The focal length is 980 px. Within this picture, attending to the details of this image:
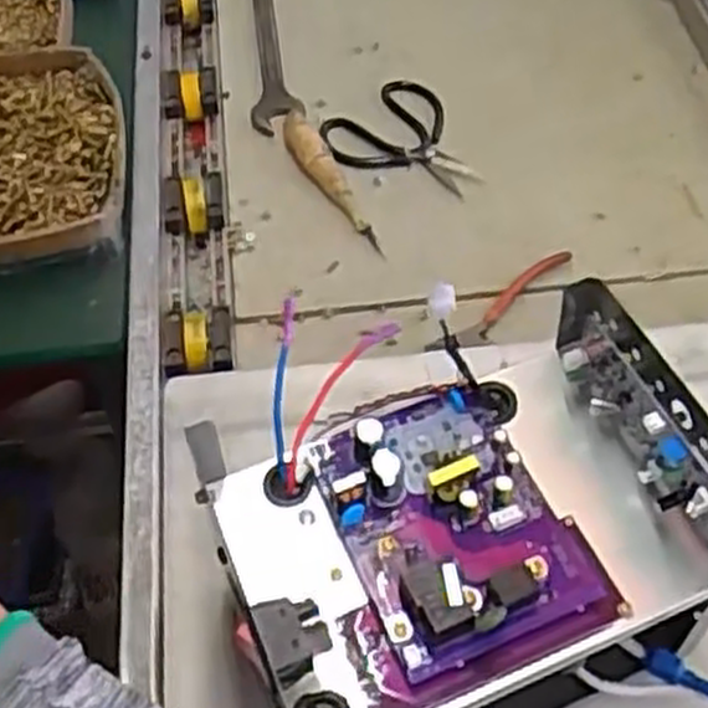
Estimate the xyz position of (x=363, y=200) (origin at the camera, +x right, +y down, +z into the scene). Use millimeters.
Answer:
(8, -143, 902)

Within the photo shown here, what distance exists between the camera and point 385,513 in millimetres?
499

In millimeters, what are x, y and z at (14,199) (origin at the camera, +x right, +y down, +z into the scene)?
(-260, -118, 734)

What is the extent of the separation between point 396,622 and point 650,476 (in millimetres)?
148

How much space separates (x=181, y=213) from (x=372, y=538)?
419mm

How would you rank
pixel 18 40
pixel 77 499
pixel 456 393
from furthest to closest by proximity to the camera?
pixel 77 499
pixel 18 40
pixel 456 393

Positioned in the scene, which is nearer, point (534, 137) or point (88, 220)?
point (88, 220)

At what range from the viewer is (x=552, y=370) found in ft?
1.890

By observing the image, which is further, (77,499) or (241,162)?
(77,499)

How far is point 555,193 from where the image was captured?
0.932m

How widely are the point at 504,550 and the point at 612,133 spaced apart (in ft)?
2.024

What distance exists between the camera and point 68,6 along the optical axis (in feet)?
3.132

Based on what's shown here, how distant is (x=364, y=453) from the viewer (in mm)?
502

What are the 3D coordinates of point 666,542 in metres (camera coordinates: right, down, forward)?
(0.157, 0.093, 0.519)

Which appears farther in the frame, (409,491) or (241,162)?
(241,162)

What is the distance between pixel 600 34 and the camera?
1078mm

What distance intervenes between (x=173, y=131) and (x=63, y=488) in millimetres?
482

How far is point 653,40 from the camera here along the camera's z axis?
1052mm

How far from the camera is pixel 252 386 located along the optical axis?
27.81 inches

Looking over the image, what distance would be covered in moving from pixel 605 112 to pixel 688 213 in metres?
0.163

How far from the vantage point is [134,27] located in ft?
3.025

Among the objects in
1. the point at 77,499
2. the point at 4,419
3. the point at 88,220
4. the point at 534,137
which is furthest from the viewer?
the point at 4,419

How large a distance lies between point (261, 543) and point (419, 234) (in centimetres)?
43.6
